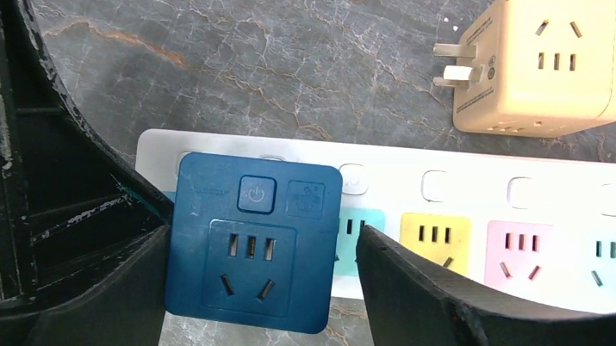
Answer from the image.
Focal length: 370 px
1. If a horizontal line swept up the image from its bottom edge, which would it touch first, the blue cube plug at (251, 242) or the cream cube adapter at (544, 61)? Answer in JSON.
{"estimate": "the blue cube plug"}
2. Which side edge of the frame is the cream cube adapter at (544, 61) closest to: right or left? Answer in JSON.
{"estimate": "right"}
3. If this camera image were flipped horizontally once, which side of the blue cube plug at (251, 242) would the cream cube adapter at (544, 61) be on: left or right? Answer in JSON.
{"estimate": "left"}
